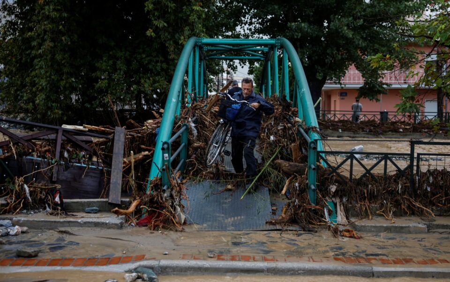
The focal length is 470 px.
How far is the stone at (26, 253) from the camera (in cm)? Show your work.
Edges: (15, 252), (38, 254)
True size ≈ 24.3 cm
Apparent size = √((38 - 15)² + (254 - 252)²) = 23 px
Distance = focal length × true size / apparent size = 470 × 24.3 / 23 = 496.6 cm
